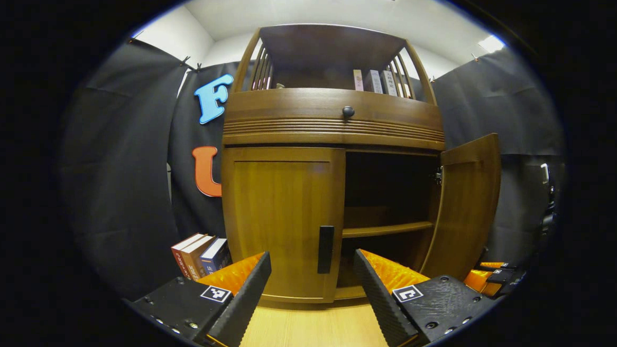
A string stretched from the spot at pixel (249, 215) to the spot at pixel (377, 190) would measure 52 centimetres.
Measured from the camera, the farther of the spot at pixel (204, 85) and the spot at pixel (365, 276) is the spot at pixel (204, 85).
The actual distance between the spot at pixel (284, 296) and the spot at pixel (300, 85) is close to 98 centimetres.
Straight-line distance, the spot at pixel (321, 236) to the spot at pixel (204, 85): 109 centimetres.
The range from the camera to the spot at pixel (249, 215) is 34 centimetres.
